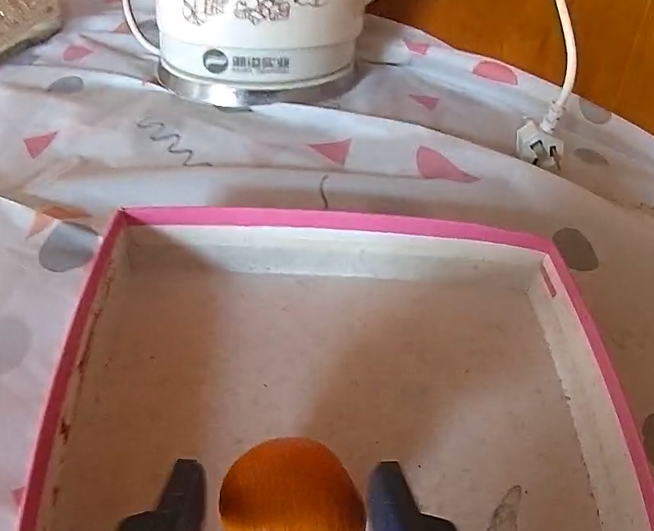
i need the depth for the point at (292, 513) Roughly 0.103 m.
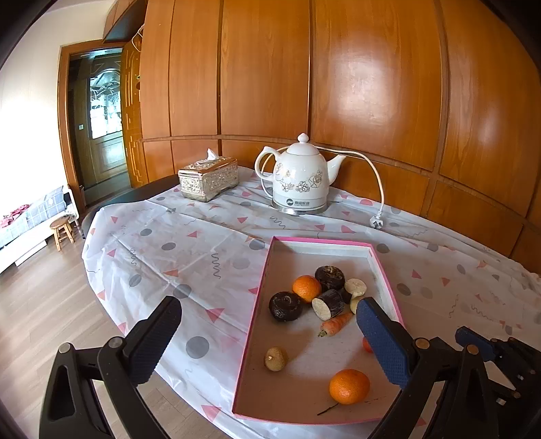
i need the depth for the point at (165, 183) Roughly 0.767 m.
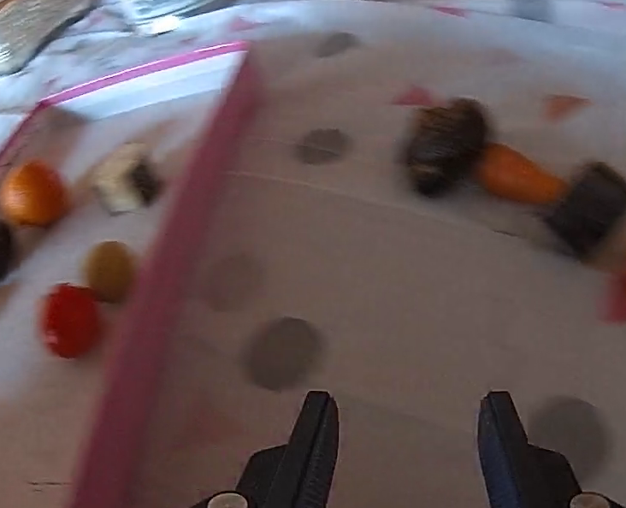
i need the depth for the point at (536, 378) Roughly 0.160 m.
